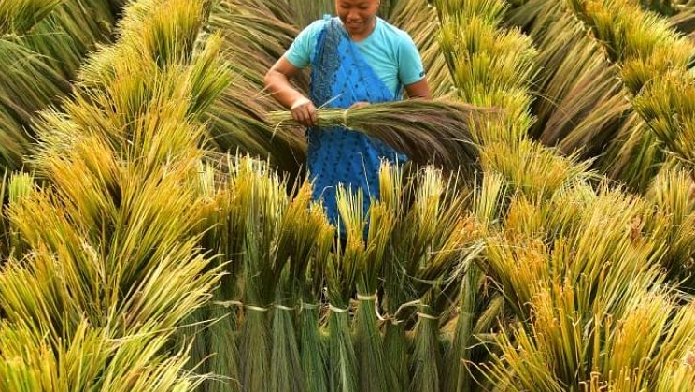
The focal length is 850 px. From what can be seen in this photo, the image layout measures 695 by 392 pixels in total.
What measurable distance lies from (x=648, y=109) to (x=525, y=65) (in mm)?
773

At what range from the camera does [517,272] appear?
136 centimetres

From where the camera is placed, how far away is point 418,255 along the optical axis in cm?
153

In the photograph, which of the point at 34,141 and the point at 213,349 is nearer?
the point at 213,349

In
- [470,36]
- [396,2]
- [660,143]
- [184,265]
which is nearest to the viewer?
[184,265]

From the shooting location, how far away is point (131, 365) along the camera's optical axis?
3.67 feet

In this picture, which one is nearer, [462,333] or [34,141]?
[462,333]

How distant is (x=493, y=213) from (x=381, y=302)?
0.38m

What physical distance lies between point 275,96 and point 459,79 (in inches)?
24.1

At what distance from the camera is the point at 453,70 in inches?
118

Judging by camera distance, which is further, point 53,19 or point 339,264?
point 53,19

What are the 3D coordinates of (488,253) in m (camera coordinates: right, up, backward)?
(0.24, -0.10, -1.46)

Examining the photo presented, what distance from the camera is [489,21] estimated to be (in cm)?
330

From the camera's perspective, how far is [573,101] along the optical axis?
315 centimetres

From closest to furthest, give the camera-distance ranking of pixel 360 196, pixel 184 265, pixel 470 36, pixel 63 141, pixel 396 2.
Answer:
pixel 184 265
pixel 360 196
pixel 63 141
pixel 470 36
pixel 396 2

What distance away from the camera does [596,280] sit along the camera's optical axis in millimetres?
1401

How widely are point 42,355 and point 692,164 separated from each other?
67.0 inches

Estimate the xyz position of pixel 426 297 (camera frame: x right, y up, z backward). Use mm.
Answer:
(139, -178, -1500)

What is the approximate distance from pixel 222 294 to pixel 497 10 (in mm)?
2370

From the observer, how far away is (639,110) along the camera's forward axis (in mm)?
2551

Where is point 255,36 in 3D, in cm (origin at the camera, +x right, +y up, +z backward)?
(-37, 64, -343)

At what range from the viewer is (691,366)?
1075mm

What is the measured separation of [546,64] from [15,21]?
207cm
